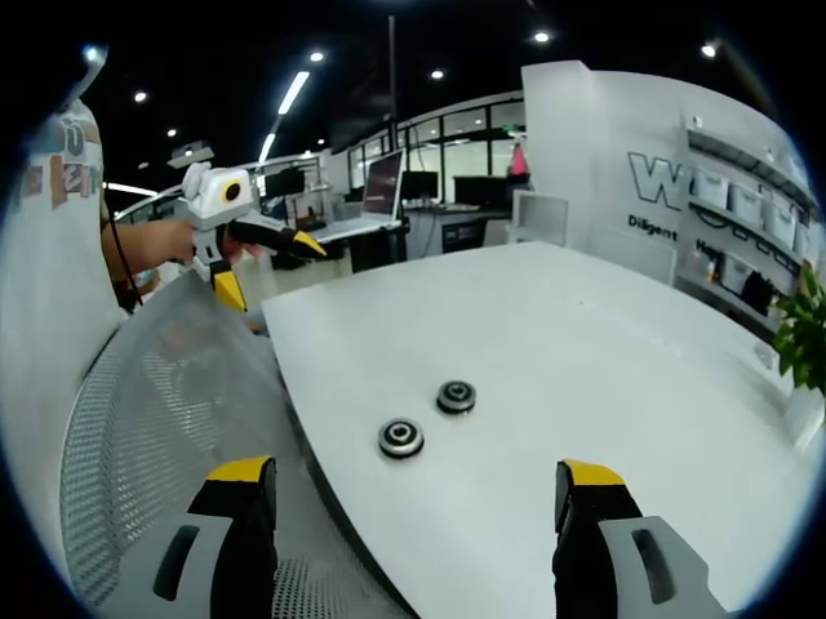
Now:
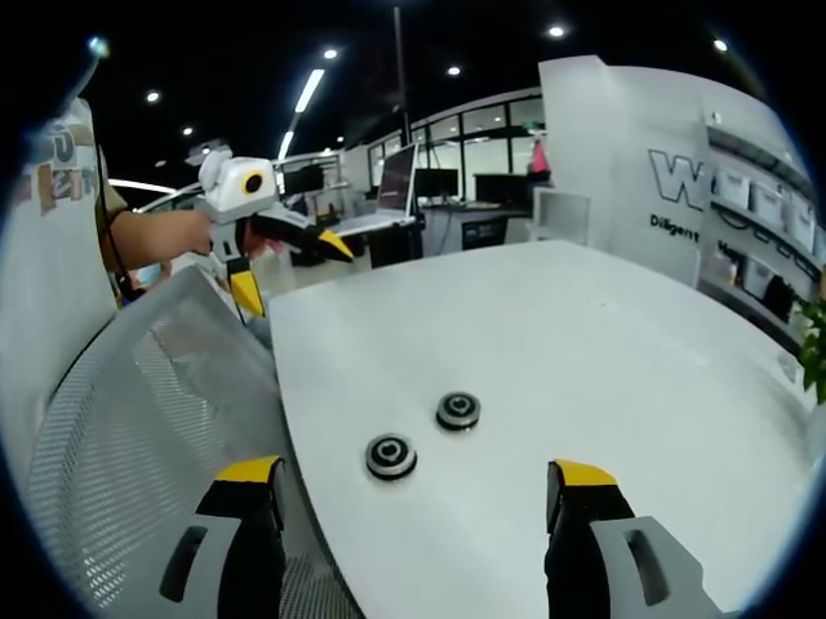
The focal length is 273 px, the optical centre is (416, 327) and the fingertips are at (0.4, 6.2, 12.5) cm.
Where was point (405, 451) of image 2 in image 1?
[414, 433]
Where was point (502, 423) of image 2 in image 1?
[498, 409]
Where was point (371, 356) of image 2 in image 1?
[368, 352]
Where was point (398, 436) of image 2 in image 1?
[406, 420]
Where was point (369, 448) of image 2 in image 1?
[382, 430]
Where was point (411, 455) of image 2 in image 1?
[419, 437]
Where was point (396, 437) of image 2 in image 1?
[405, 421]
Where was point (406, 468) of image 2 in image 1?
[415, 447]
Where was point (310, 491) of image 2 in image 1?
[327, 473]
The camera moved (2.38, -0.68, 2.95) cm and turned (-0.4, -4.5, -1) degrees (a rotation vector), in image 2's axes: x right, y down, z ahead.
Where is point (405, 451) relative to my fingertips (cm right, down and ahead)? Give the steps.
Match in image 1: (414, 433)
Lens distortion: small
Without the rotation = (414, 433) rotated by (0.4, 4.5, 1) degrees = (434, 431)
Parallax in x = 434 - 405 = 29 px
Pixels from centre = 434 - 416 = 18 px
Depth = (focal length × move right - pixels from centre × move ahead) / parallax = (273 × 2.38 - 18 × 2.95) / 29 = (649.74 - 53.1) / 29 = 596.64 / 29 = 20.6 cm
Right of the camera ≈ -0.9 cm
Down from the camera ≈ 10.1 cm
From the fingertips = (right, down, depth) - fingertips = (-0.9, 10.1, 20.6) - (0.4, 6.2, 12.5) = (-1.3, 3.9, 8.1) cm
Between the fingers? no
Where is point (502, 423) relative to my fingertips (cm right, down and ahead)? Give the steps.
Match in image 1: (498, 409)
Lens distortion: too large to triangulate
Estimated depth ≈ 25.2 cm
Right of the camera ≈ 8.6 cm
Down from the camera ≈ 9.6 cm
From the fingertips = (right, down, depth) - fingertips = (8.6, 9.6, 25.2) - (0.4, 6.2, 12.5) = (8.2, 3.4, 12.7) cm
Between the fingers? no
